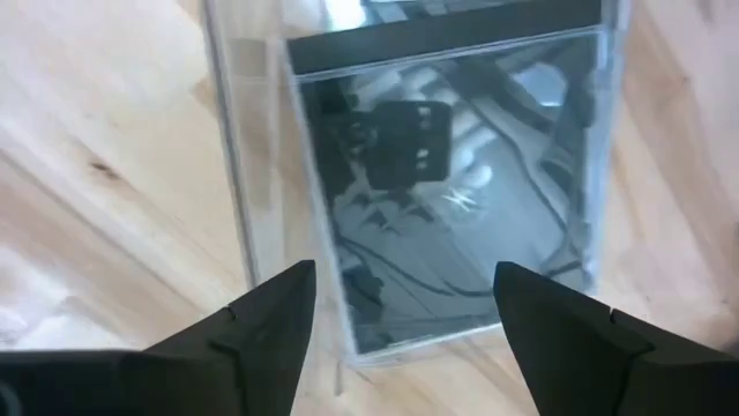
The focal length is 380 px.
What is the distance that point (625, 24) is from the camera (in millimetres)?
169

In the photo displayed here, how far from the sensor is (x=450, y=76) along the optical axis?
6.43 inches

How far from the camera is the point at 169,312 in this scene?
0.611 feet

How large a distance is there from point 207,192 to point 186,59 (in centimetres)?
5.6

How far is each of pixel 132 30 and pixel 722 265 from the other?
0.329 metres

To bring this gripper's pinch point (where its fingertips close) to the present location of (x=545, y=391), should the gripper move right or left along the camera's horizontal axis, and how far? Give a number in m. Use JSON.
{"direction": "right", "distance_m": 0.027}

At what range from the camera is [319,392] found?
0.213 m

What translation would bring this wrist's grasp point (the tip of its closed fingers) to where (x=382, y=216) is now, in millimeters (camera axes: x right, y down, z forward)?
(-5, -16, 73)

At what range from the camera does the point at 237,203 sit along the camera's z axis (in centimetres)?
17.3

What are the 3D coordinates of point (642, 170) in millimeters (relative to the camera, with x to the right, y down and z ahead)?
(142, -21, 194)

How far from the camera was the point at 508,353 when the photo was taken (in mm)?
222

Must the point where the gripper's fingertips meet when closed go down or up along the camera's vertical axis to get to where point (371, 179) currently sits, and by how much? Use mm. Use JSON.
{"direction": "up", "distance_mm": 33}

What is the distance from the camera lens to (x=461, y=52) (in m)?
0.160

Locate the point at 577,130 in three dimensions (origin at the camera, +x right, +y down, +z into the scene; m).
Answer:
(0.100, -0.039, 0.180)

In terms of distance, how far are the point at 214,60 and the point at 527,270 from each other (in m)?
0.142

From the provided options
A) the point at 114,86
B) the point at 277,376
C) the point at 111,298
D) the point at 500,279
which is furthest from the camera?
the point at 111,298

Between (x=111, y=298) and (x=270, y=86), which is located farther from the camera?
(x=111, y=298)

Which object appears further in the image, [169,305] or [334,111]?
[169,305]

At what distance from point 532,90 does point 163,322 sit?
21.1 cm

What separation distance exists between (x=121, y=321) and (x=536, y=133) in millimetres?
222

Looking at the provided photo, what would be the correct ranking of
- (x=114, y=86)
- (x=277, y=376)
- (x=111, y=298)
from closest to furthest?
(x=277, y=376)
(x=114, y=86)
(x=111, y=298)

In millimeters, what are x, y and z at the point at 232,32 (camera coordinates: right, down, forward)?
(-56, -72, 151)

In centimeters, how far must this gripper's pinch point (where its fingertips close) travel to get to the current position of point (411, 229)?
7.8

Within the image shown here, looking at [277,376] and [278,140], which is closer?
[277,376]

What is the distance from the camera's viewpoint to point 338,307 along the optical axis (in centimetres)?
19.6

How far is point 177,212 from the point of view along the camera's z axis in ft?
0.561
